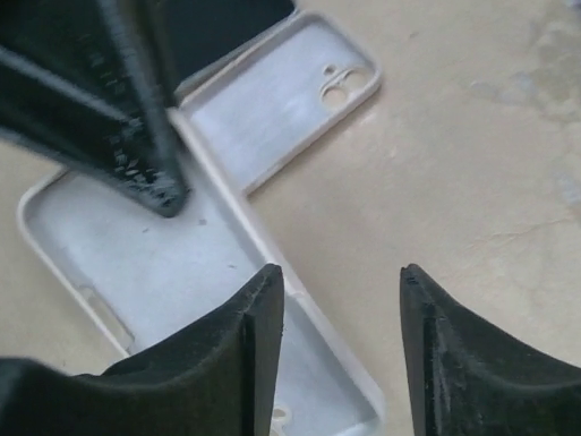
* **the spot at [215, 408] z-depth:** 7 cm
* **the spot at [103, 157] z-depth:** 17 cm
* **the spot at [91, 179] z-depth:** 18 cm
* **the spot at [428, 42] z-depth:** 32 cm
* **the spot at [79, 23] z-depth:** 15 cm
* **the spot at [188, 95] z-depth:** 33 cm
